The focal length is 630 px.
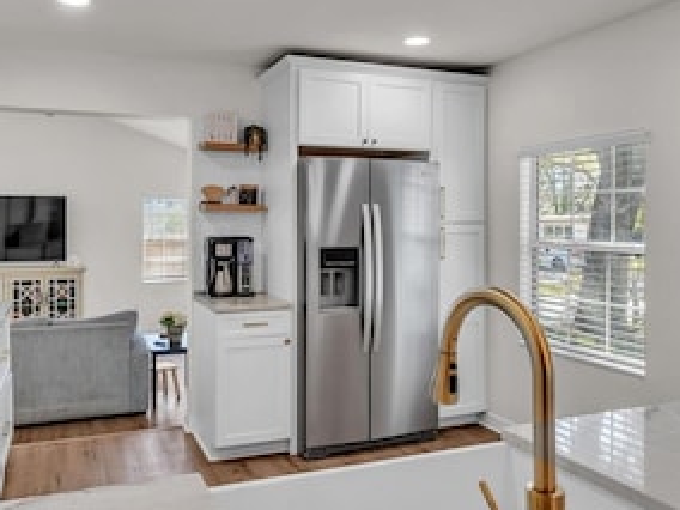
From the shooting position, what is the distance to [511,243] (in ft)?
13.0

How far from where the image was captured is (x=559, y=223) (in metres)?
3.71

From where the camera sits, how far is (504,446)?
5.05 ft

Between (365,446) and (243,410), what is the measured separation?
779 millimetres

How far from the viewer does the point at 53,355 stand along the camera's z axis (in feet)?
13.7

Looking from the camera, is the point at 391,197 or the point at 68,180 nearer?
the point at 391,197

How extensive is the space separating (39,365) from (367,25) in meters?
3.05

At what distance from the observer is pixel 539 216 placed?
3.85m

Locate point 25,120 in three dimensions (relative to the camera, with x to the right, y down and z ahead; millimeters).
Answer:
(-3776, -1612, 7223)

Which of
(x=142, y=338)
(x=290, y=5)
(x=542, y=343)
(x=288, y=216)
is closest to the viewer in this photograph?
(x=542, y=343)

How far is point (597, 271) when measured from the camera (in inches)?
137

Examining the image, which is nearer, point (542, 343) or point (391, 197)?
point (542, 343)

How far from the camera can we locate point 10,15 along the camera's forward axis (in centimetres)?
294

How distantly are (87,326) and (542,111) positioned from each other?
3.26 m

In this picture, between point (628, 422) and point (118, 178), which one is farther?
point (118, 178)

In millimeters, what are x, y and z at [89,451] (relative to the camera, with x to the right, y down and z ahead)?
(-1518, 1177, 3742)

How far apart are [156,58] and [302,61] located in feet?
3.09

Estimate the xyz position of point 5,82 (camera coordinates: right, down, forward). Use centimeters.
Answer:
(-193, -100, 347)

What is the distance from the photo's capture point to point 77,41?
3.41m

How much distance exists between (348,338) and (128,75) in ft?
6.86

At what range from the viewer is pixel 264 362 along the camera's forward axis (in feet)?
11.9

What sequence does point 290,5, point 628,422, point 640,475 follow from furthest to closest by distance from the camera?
point 290,5 > point 628,422 > point 640,475

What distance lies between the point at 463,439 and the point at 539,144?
186cm
